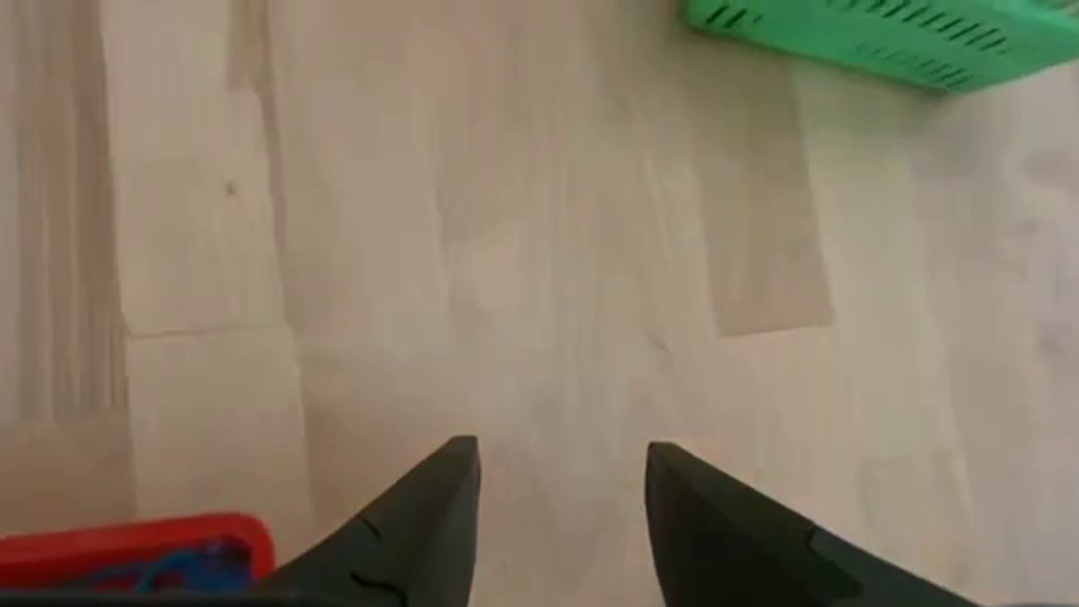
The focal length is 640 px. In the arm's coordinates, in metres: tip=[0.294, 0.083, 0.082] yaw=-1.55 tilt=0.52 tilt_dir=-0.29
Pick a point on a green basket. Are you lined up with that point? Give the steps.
Green basket: at (949, 45)
Going straight down, the gripper lands at: (494, 453)
Offset right in the image ≈ 0.154 m
Offset up in the image ≈ 0.138 m
Image right, in the arm's axes = (cos(yaw), sin(yaw)) = (cos(-1.55), sin(-1.55)) = (0.021, -1.000)
Image up, in the arm's axes = (-sin(yaw), cos(yaw)) = (1.000, 0.021)
Move = offset right × image right + offset up × image up = 0.154 × (0.021, -1.000) + 0.138 × (1.000, 0.021) = (0.141, -0.151) m
Target = tip + move = (0.294, 0.083) + (0.141, -0.151) = (0.435, -0.068) m
Distance to move = √(0.141² + (-0.151)²) = 0.207 m
Lined up (within 0.02 m)? 0.207 ≥ 0.02, so no
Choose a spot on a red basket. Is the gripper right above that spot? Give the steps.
Red basket: at (39, 559)
Going straight down, the gripper lands at: (494, 453)
Offset right in the image ≈ -0.096 m
Offset up in the image ≈ -0.019 m
Image right, in the arm's axes = (cos(yaw), sin(yaw)) = (cos(-1.55), sin(-1.55)) = (0.021, -1.000)
Image up, in the arm's axes = (-sin(yaw), cos(yaw)) = (1.000, 0.021)
Move = offset right × image right + offset up × image up = -0.096 × (0.021, -1.000) + (-0.019) × (1.000, 0.021) = (-0.021, 0.096) m
Target = tip + move = (0.294, 0.083) + (-0.021, 0.096) = (0.273, 0.179) m
Distance to move = √((-0.021)² + 0.096²) = 0.098 m
Lined up (within 0.02 m)? 0.098 ≥ 0.02, so no
